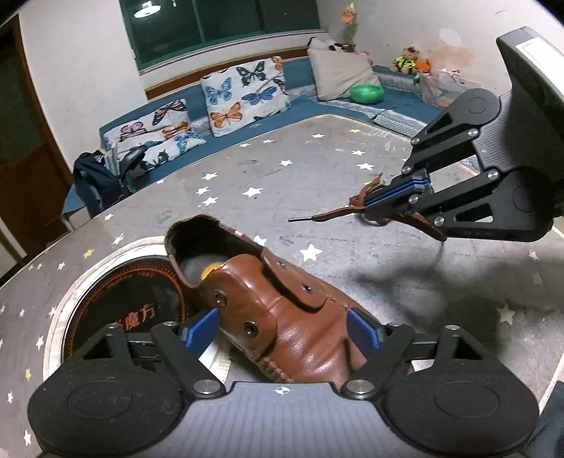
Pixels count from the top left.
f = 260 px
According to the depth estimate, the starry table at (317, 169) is 42.4 centimeters from the camera.
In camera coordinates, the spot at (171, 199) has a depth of 43.9 centimeters.
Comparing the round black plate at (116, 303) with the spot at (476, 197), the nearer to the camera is the spot at (476, 197).
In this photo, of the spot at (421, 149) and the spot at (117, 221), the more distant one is the spot at (117, 221).
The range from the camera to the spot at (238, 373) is 20.9 centimeters.
